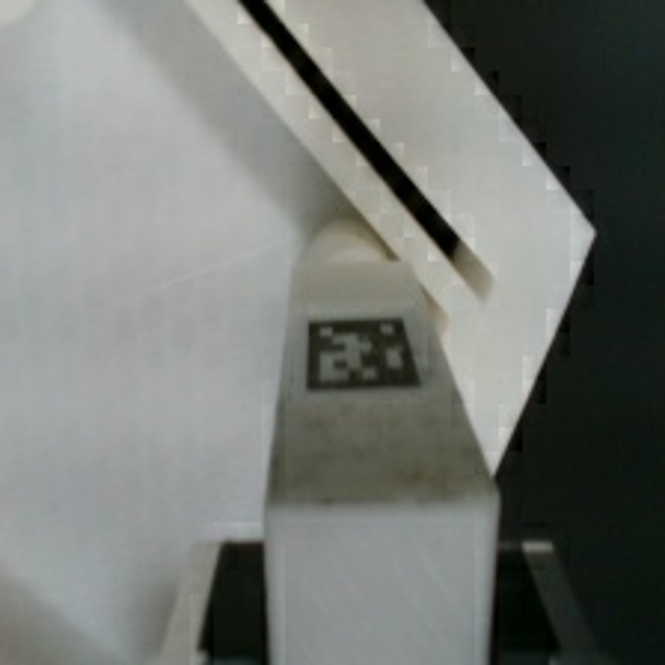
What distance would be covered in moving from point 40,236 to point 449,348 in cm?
12.1

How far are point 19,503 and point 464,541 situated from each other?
154 mm

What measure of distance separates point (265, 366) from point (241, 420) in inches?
0.52

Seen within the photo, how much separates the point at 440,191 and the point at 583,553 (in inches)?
4.25

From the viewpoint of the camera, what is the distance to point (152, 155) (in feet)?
0.456

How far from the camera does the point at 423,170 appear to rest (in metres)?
0.118

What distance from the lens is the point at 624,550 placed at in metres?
0.176

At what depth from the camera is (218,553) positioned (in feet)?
0.259

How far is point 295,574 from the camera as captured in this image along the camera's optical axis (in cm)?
6.0

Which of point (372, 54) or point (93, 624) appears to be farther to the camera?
point (93, 624)

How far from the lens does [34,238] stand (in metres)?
0.141

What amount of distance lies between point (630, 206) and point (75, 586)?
0.652 ft

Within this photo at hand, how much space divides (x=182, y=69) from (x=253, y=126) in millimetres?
22

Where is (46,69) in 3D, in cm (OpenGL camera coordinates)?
(-8.2, 4.1, -13.3)

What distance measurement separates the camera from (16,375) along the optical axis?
14.7 cm

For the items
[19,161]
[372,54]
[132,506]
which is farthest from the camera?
[132,506]

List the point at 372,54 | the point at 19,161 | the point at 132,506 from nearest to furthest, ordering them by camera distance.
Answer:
the point at 372,54, the point at 19,161, the point at 132,506

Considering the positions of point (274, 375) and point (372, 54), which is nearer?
point (372, 54)

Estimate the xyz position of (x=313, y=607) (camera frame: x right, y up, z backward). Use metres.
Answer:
(-0.003, -0.021, -0.061)

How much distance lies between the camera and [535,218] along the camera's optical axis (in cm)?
12.3

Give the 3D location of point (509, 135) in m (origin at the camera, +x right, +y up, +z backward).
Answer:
(0.043, 0.027, -0.118)

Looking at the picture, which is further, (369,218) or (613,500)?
(613,500)

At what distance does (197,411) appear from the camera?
0.154 m
